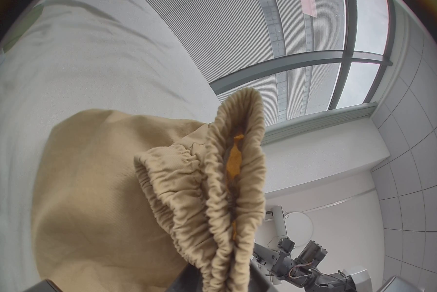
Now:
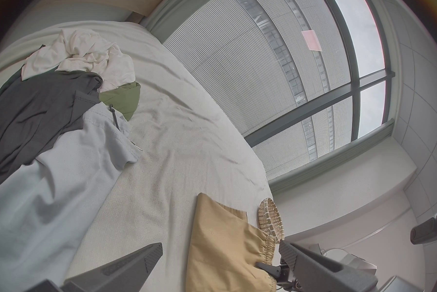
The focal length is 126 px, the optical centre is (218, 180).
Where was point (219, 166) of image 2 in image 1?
[145, 95]
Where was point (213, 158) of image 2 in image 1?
[136, 82]
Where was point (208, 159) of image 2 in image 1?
[124, 82]
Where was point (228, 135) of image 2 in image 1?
[179, 68]
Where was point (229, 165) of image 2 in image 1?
[170, 100]
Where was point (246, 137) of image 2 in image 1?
[209, 84]
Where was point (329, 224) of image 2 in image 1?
[291, 189]
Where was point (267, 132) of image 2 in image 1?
[235, 80]
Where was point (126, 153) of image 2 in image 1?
out of view
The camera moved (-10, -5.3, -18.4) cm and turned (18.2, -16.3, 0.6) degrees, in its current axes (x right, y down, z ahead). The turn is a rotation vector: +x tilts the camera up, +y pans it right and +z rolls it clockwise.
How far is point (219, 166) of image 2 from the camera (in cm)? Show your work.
Same point in image 1: (145, 95)
Lens distortion: too large to triangulate
Depth ~ 52.8 cm
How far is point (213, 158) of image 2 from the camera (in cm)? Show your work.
Same point in image 1: (136, 82)
Lens distortion: too large to triangulate
Depth ~ 51.2 cm
